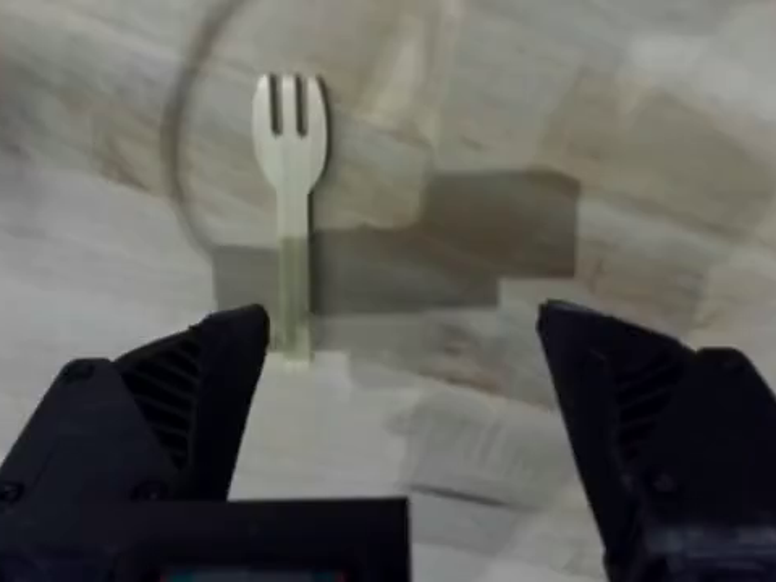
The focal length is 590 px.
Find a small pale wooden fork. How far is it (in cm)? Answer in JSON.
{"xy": [290, 178], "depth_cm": 21.3}
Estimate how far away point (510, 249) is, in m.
0.228
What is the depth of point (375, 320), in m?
0.239
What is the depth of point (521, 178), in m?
0.217
